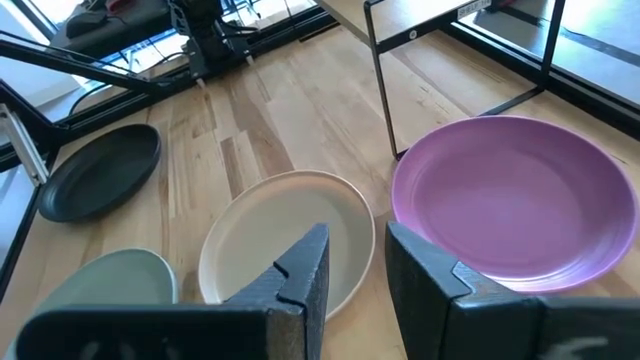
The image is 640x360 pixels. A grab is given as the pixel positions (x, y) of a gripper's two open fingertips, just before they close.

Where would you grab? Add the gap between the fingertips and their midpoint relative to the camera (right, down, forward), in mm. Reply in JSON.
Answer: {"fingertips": [[341, 201], [362, 187]], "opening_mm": 29, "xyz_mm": [28, 15, 364]}

